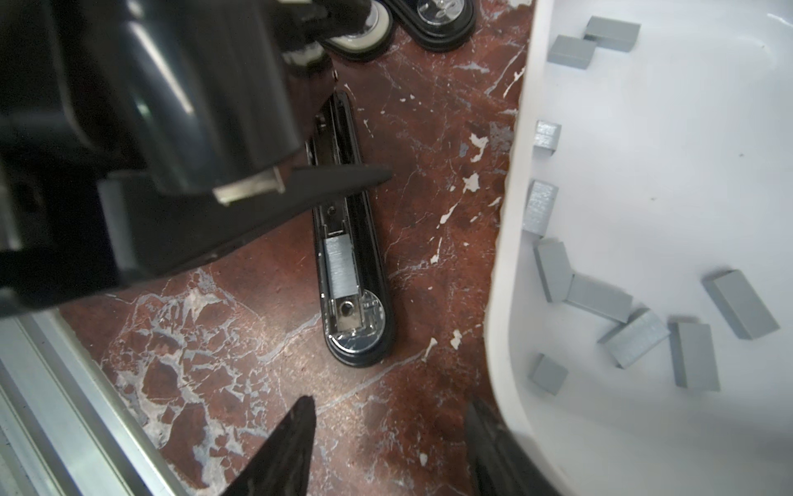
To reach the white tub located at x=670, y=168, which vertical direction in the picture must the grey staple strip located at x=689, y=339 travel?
Up
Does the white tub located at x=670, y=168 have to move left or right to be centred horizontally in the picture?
Left
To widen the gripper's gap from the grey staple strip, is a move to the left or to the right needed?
Left
